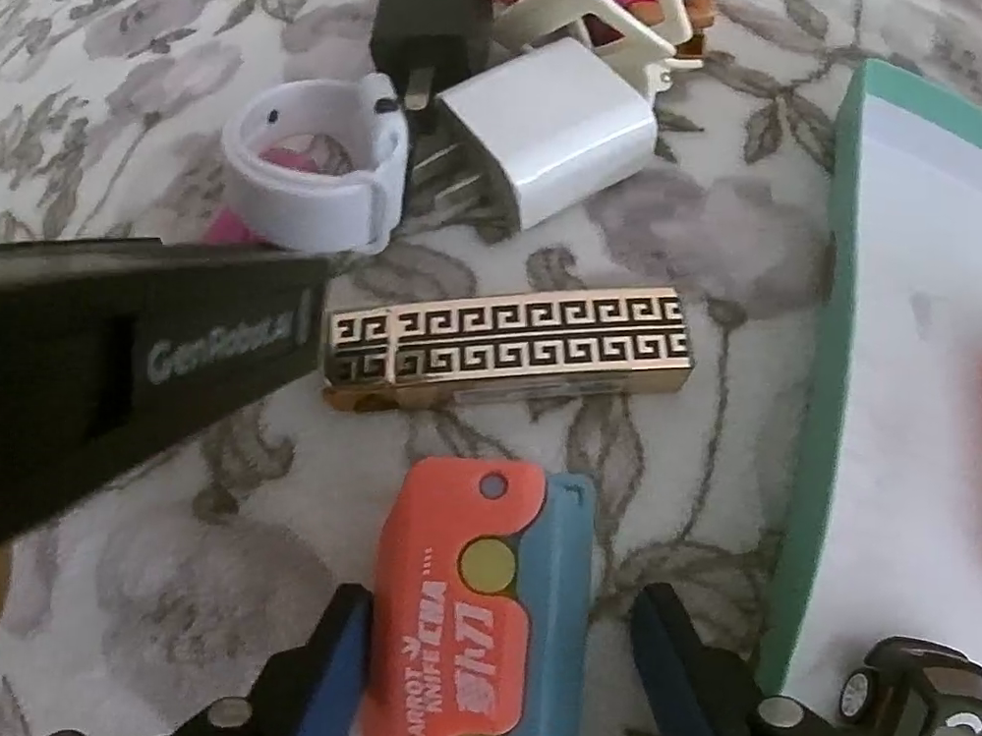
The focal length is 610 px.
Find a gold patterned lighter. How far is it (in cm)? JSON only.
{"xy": [542, 342], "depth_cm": 12.4}
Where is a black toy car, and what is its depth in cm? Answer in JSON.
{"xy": [913, 692], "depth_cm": 8.9}
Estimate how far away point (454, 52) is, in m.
0.132
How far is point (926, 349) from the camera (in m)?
0.129
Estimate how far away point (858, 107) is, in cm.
11.8
